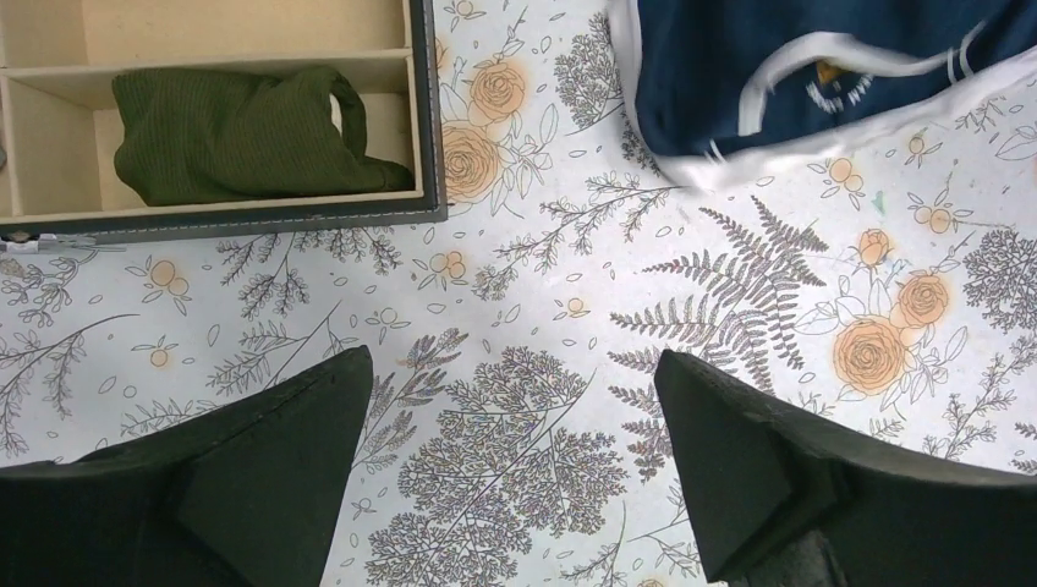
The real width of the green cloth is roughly 5.1 centimeters.
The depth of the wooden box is 24.5 centimeters.
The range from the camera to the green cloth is 20.3 centimeters.
